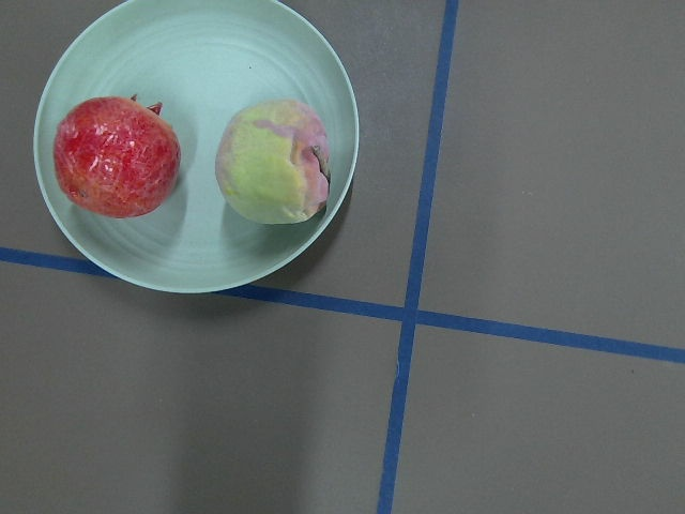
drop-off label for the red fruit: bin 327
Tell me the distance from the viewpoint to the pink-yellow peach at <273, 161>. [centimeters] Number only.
30
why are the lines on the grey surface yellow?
they're not yellow, they're blue
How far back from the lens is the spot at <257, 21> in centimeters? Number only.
38
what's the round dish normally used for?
holding or serving food
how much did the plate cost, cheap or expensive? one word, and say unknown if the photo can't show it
unknown
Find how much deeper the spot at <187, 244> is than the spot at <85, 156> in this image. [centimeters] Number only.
7
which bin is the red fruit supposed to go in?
bin 327
